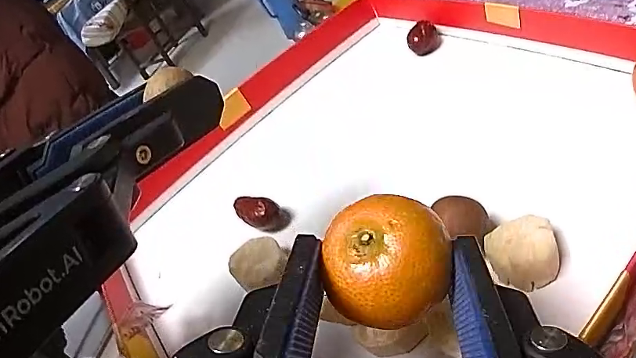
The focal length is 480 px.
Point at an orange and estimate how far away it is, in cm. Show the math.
Position in the image: (384, 248)
Endpoints: (384, 194), (389, 329)
Size in the image = sqrt((389 - 384)**2 + (329 - 194)**2) = 135 px
True size ~ 3.2 cm
Distance from the camera = focal length * true size / size in the image = 480 * 3.2 / 135 = 11.4 cm
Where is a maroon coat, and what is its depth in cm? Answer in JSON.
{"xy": [1, 75], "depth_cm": 68.8}
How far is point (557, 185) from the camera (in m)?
0.191
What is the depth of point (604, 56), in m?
0.231
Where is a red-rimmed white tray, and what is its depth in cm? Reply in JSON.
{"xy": [524, 117], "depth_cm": 22.9}
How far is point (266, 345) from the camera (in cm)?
7.5
